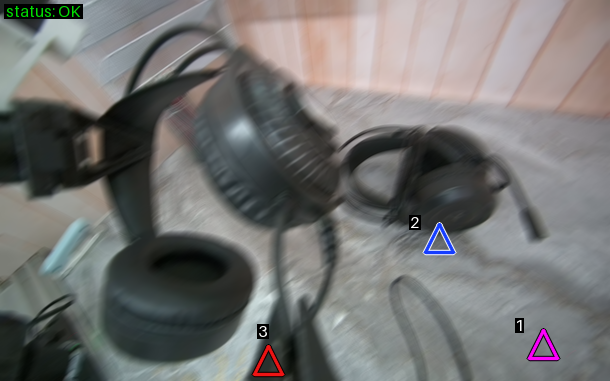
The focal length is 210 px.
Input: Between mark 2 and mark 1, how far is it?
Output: approx. 13.1 centimeters
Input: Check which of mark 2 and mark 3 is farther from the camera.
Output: mark 2
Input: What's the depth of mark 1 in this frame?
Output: approx. 23.0 centimeters
